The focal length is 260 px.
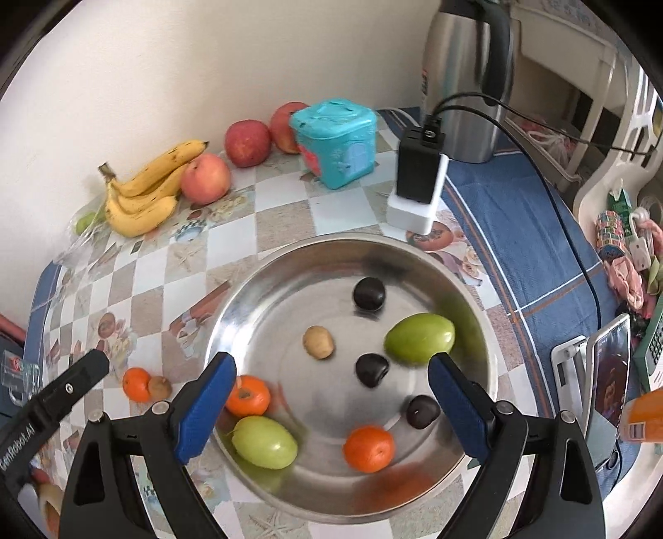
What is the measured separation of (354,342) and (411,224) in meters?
0.13

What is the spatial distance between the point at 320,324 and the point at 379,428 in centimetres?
10.1

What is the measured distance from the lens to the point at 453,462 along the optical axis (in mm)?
129

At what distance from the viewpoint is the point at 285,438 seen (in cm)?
15.7

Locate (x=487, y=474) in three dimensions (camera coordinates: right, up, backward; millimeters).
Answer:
(39, -47, -41)

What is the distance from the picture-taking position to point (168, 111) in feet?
0.93

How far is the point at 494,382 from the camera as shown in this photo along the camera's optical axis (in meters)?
0.14

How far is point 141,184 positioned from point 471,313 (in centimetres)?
47.0

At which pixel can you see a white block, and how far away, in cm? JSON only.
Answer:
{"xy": [410, 215], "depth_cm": 23.1}

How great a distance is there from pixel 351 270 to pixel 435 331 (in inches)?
3.72

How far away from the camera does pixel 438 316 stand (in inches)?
6.91

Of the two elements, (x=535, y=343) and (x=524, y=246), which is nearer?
(x=535, y=343)

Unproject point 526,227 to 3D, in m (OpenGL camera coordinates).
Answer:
(0.232, 0.069, -0.231)

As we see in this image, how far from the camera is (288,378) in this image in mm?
202

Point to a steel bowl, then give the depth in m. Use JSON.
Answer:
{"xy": [286, 290], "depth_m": 0.230}

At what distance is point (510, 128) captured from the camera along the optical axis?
328mm

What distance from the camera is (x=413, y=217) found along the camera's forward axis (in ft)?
0.76

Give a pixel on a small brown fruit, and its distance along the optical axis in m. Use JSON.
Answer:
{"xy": [160, 386], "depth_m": 0.192}

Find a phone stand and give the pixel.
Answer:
(570, 379)

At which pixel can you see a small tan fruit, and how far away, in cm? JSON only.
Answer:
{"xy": [318, 342], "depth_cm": 19.2}

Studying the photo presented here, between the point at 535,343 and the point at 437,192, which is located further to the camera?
the point at 437,192
